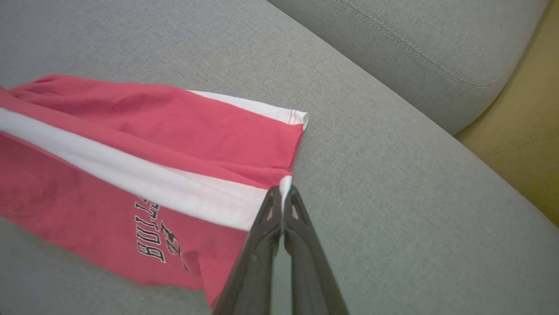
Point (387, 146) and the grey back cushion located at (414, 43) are 8.2 inches apart.
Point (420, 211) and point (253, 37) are 11.6 inches apart.
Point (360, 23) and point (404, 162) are 9.9 inches apart.
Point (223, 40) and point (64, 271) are 12.4 inches apart.
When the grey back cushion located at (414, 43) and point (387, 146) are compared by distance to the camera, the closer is point (387, 146).
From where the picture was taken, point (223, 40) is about 10.9 inches away.
